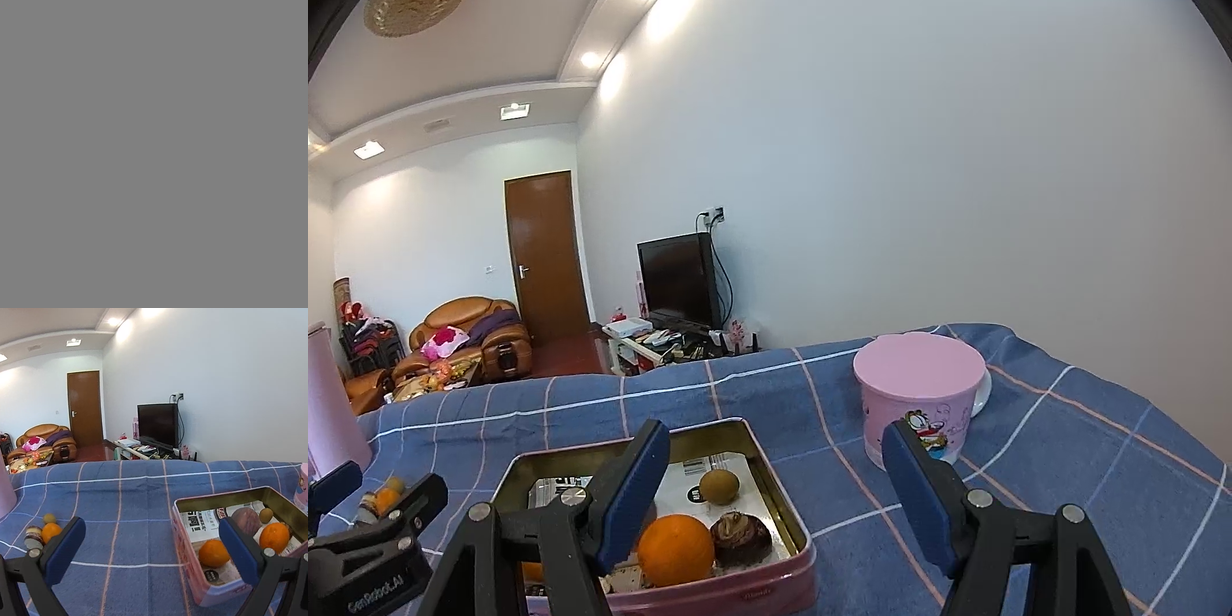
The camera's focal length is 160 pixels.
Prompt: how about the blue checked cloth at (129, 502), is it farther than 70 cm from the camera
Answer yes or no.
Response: no

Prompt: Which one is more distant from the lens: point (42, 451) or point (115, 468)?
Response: The farther one is point (42, 451).

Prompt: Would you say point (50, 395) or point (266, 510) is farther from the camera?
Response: Point (50, 395) is further away.

